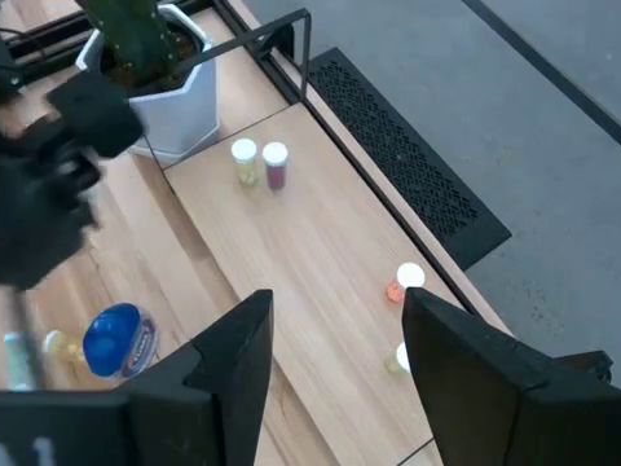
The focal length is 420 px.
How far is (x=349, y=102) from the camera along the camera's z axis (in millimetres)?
965

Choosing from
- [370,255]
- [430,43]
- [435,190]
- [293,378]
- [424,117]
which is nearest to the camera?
[293,378]

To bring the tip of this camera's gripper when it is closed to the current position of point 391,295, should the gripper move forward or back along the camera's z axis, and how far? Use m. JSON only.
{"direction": "forward", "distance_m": 0.333}

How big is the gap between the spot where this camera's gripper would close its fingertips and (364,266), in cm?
36.0

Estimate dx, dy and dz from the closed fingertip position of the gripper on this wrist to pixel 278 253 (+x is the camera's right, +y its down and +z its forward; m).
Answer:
(-0.043, 0.003, 0.356)

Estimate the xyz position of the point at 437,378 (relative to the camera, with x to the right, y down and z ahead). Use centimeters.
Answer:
(2.6, 2.9, 8.5)

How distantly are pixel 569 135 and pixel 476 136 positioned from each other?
0.381 metres

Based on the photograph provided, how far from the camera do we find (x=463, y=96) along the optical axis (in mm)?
1734

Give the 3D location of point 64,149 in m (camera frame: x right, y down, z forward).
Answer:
(-0.151, -0.051, 0.250)

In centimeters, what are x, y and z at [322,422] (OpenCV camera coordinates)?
(1.1, 18.2, 40.0)

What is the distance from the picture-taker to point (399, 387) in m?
0.417

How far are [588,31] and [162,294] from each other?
7.418 feet

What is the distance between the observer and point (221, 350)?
0.230ft

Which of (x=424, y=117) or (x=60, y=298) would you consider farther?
(x=424, y=117)

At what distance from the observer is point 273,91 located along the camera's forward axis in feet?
1.983

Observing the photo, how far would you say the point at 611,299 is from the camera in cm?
140.7

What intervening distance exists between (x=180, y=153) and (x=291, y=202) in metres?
0.167

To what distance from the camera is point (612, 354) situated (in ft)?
4.377

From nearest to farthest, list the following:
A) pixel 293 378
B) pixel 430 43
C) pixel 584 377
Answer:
pixel 584 377, pixel 293 378, pixel 430 43

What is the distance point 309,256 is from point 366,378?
0.140 metres

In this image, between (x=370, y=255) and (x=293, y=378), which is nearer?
(x=293, y=378)

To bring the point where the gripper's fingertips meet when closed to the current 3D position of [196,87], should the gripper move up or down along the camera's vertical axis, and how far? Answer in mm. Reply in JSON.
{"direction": "up", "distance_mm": 179}

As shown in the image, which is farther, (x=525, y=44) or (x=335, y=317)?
(x=525, y=44)

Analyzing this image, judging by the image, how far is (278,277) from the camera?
0.454 m

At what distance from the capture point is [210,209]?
1.581ft

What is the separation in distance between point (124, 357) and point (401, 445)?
0.275m

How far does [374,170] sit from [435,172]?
1.248 feet
